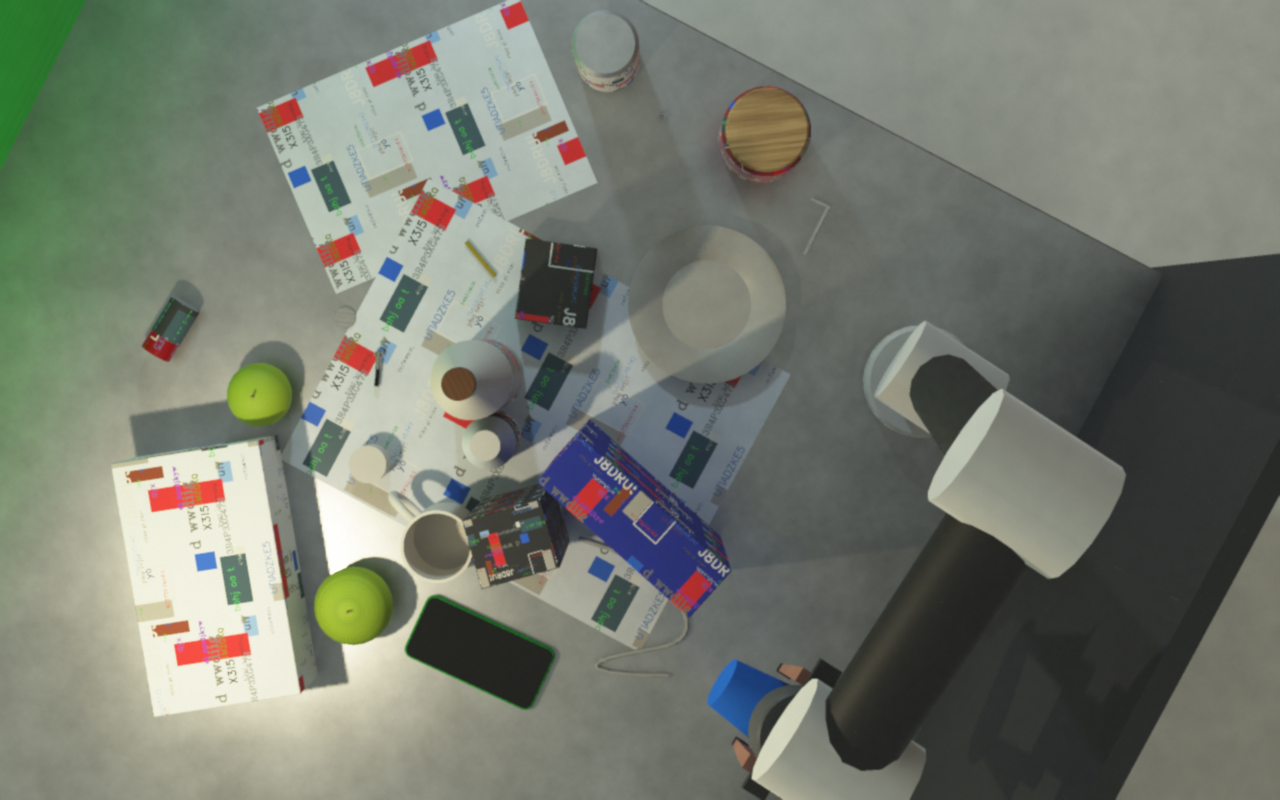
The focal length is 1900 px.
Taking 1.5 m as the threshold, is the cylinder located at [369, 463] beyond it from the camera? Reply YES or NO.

YES.

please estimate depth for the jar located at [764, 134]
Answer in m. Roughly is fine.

Estimated at 1.9 m.

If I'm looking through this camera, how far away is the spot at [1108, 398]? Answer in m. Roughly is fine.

1.9 m from the camera.

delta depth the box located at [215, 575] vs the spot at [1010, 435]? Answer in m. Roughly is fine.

0.7 m farther.

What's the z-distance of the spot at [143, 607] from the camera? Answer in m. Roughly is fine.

1.9 m, roughly.

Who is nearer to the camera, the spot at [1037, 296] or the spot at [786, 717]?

Pretty sure it's the spot at [786, 717].

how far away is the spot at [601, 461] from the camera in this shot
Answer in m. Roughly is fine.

About 1.7 m from the camera.

